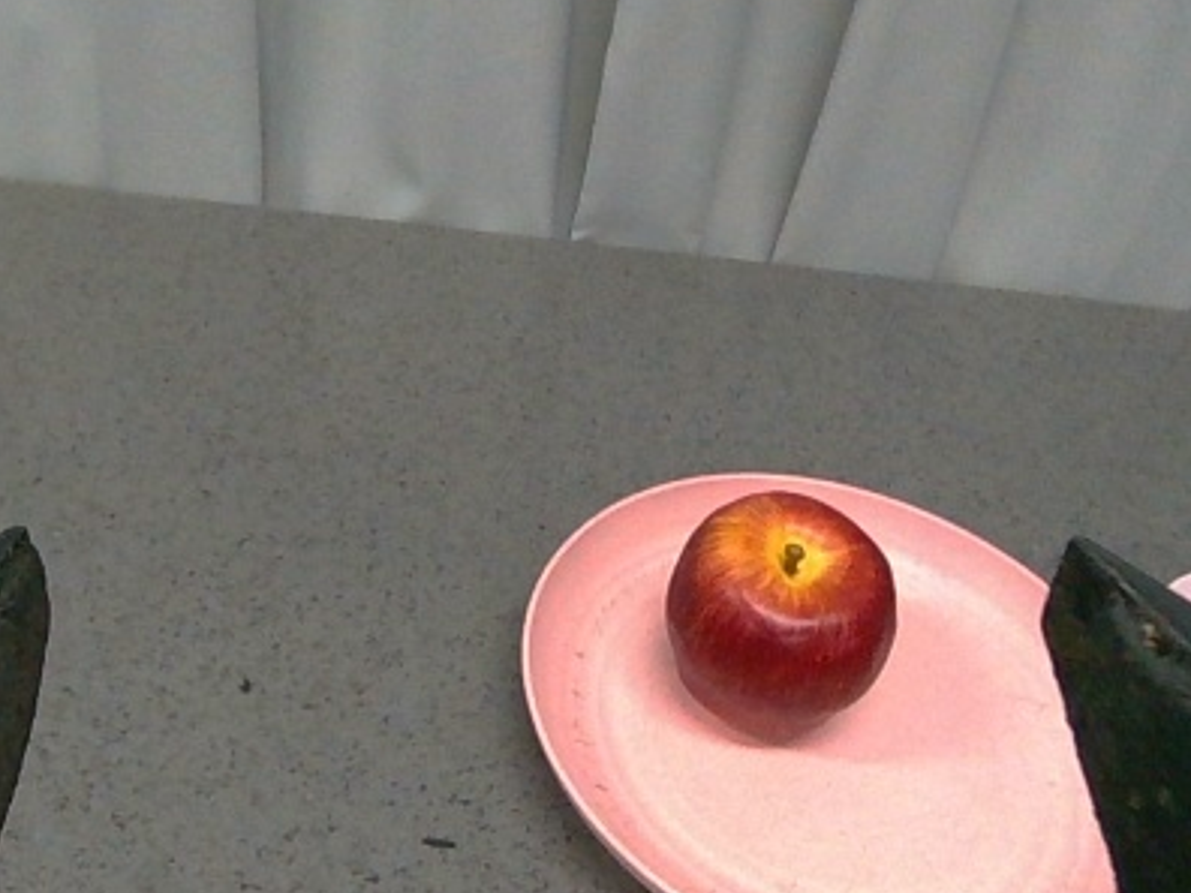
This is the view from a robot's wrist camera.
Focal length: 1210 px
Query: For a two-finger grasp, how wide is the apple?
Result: 0.076 m
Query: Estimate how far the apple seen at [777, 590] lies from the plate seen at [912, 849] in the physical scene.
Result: 0.098 m
